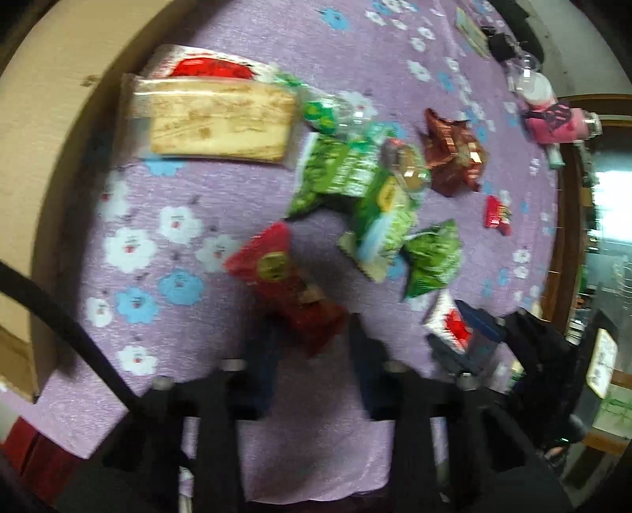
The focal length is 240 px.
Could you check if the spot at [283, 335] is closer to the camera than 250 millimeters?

Yes

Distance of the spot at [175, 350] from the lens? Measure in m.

0.102

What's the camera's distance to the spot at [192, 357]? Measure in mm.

106

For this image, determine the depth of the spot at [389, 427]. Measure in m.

0.179

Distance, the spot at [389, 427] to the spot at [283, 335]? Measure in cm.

15.3

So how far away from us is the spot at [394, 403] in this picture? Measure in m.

0.071

